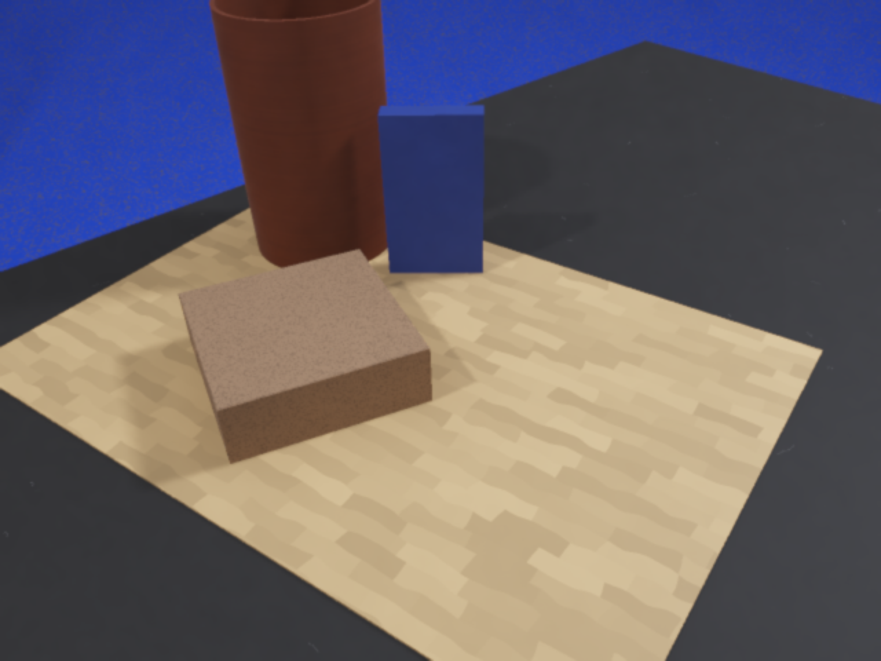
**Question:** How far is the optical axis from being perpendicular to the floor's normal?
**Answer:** 37°

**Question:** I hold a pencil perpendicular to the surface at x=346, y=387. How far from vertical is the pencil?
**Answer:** 90°

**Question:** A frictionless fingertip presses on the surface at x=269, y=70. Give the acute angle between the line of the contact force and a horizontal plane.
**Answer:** 0°

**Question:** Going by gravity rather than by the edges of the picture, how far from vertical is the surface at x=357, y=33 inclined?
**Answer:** 0°

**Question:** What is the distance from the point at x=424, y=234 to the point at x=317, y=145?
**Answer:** 12 cm

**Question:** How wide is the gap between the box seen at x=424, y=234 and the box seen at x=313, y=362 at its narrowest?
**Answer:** 4 cm

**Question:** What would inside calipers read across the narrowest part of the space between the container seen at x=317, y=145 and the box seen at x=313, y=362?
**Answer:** 5 cm

